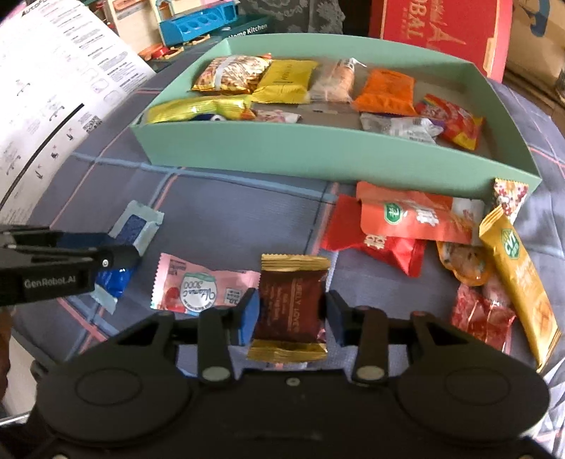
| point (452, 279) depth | 6.5 inches |
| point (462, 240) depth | 6.4 inches |
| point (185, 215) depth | 8.5 inches |
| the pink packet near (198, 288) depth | 6.6 inches |
